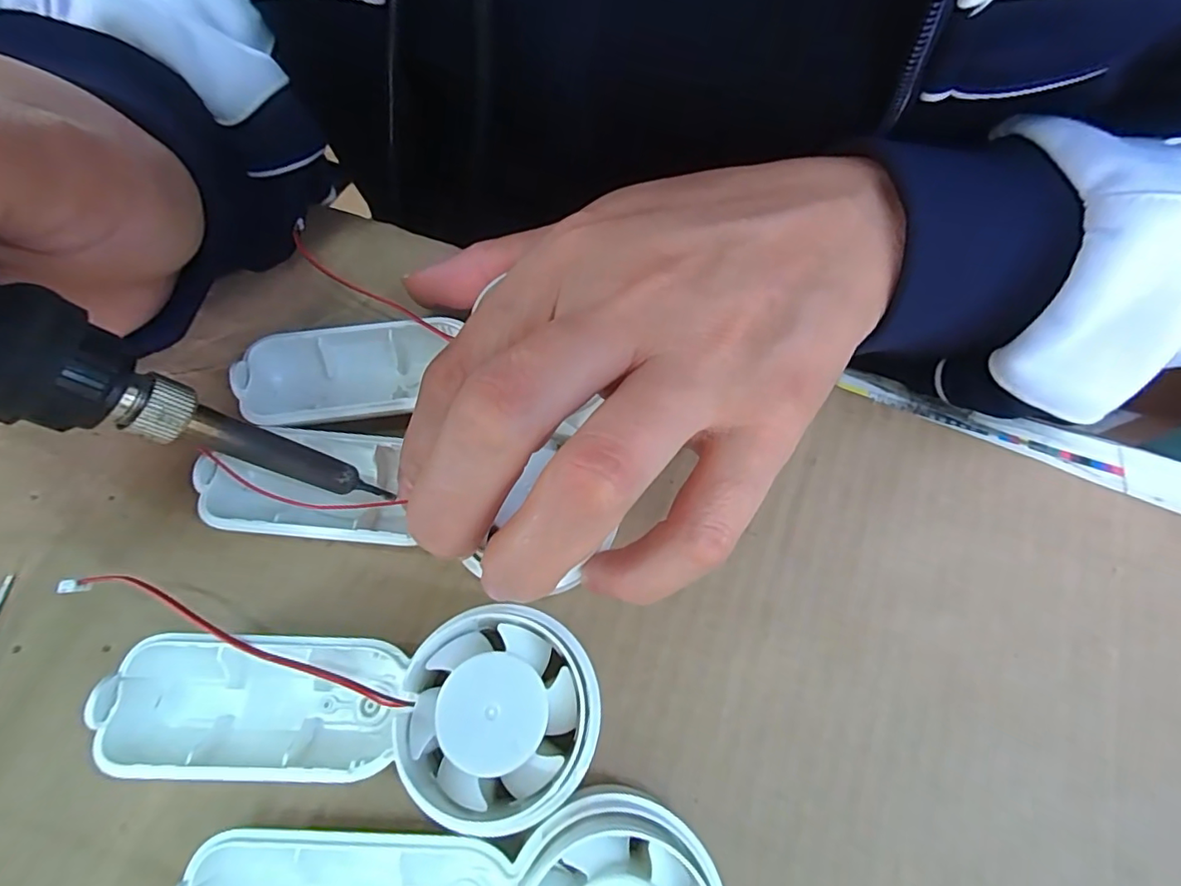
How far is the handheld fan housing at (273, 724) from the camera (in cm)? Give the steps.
Edge pixels: (82, 721), (602, 721)
True size: about 12.3 cm
Size in the image = 602 - 82 = 520 px
Focal length: about 550 px
Distance from the camera = focal length * true size / size in the image = 550 * 12.3 / 520 = 13.0 cm
